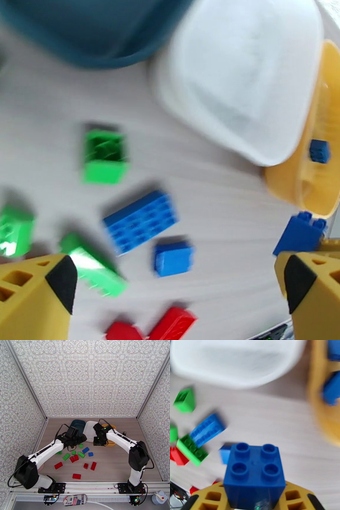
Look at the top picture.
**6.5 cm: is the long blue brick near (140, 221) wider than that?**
no

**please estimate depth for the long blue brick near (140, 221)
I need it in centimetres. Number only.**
20.8

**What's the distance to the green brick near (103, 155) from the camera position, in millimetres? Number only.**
189

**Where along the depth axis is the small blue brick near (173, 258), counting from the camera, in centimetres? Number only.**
23.5

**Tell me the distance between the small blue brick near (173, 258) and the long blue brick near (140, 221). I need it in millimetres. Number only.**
60

